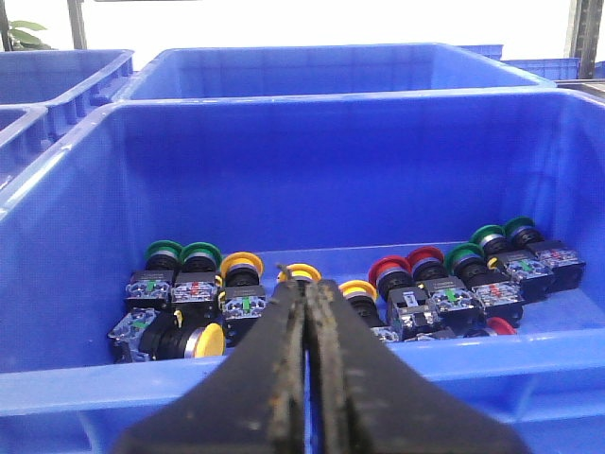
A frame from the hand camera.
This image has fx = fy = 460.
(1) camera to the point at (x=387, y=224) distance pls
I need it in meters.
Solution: 0.472 m.
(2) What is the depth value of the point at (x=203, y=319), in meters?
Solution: 0.375 m.
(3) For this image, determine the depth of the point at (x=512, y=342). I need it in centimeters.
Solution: 15.2 cm.
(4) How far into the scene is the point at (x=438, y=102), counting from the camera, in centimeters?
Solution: 42.0 cm.
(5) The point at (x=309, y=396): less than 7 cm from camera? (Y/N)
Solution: N.
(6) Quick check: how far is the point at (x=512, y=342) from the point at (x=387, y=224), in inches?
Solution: 12.6 in.
